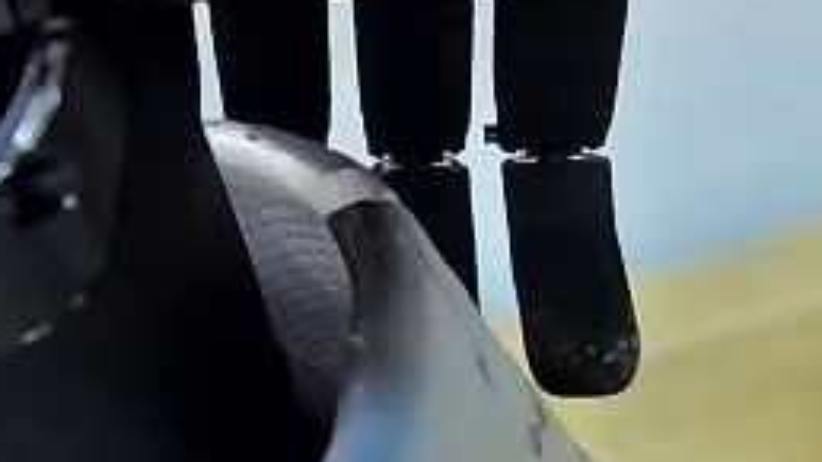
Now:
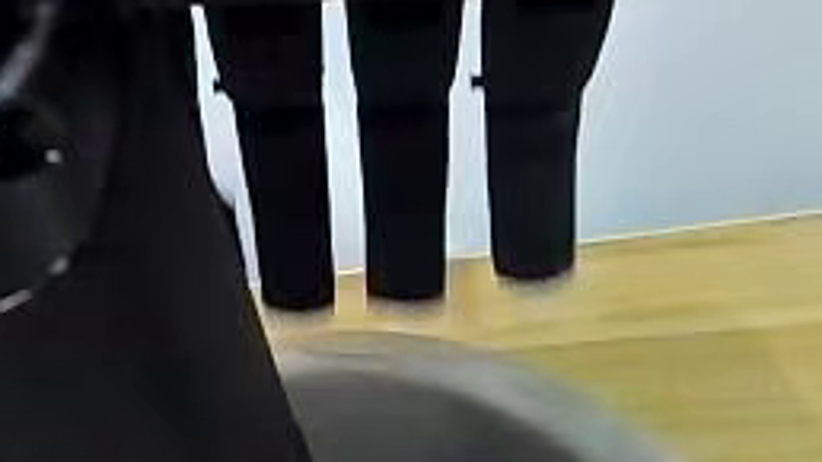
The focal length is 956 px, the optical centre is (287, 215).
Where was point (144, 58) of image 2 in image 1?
on the gripper
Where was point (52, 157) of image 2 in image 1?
on the gripper
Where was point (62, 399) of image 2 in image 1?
on the gripper
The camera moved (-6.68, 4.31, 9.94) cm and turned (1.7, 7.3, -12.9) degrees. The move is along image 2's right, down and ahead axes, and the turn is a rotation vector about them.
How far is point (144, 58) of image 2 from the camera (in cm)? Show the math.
In image 1: it moves with the camera, so can't triangulate
Depth: about 6.2 cm
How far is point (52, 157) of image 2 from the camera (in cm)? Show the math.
In image 1: it moves with the camera, so can't triangulate
Depth: about 5.7 cm
